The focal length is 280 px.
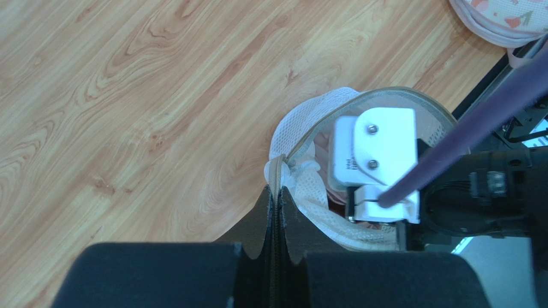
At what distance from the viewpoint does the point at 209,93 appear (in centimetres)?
36.3

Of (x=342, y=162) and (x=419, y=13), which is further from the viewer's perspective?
(x=419, y=13)

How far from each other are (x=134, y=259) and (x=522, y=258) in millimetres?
573

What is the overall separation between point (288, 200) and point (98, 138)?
333 millimetres

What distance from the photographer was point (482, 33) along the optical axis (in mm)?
374

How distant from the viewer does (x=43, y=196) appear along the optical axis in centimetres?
34.9

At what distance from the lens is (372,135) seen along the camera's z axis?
0.488 ft

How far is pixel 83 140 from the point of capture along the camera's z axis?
350 millimetres

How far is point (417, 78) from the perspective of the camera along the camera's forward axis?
392 millimetres

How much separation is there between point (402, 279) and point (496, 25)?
18.61 inches

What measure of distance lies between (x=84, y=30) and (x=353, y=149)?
14.72 inches

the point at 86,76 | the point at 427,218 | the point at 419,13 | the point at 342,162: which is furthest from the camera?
the point at 419,13

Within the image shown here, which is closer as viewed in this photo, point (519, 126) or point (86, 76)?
point (86, 76)

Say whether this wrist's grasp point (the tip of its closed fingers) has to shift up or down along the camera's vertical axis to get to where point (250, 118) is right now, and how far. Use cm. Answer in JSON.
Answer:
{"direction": "up", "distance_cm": 6.9}

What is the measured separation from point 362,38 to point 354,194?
11.94 inches

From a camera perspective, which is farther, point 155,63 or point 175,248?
point 155,63

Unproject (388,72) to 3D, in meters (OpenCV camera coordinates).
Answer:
(0.155, -0.117, 0.387)

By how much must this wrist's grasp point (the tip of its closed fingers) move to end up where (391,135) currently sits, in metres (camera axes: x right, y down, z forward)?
(0.061, -0.030, -0.001)

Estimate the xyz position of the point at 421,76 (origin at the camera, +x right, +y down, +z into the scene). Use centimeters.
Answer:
(20.3, -11.4, 39.2)

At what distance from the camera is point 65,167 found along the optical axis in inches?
13.77

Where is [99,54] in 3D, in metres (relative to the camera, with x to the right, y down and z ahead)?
(-0.224, -0.128, 0.346)

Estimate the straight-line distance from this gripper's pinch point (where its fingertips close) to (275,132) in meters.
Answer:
0.220

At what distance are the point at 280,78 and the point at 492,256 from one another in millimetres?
415

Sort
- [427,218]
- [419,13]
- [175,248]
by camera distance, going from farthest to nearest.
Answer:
[419,13]
[427,218]
[175,248]

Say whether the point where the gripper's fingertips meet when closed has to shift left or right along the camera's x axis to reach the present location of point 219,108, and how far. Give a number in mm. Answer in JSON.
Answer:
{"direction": "left", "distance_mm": 76}

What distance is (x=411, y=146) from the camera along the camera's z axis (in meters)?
0.146

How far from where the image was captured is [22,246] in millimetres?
350
